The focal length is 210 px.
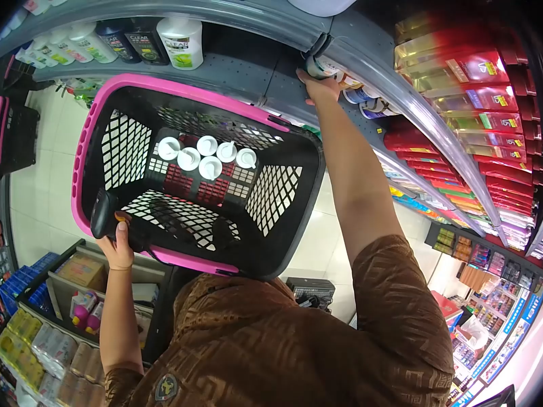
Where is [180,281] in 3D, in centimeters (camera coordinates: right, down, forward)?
(-33.2, 28.4, 67.3)

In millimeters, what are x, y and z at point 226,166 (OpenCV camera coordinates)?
(-184, -155, 844)

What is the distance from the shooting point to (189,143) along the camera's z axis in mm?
783

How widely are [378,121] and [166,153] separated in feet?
2.280

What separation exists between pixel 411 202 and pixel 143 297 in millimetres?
2014

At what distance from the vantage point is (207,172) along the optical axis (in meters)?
0.596

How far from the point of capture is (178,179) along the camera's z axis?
79.2cm

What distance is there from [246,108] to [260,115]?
0.033 m

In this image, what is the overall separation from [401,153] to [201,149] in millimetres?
681

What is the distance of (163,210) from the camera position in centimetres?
59.6

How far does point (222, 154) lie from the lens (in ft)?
2.064

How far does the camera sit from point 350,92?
21.01 inches

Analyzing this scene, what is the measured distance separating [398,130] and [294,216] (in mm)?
500

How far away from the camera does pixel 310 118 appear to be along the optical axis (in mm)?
575

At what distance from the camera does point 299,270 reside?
1.524m

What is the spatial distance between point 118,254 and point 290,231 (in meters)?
0.390

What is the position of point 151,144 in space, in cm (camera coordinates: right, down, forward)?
(-46.2, -23.8, 69.4)

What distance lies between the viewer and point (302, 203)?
0.498m
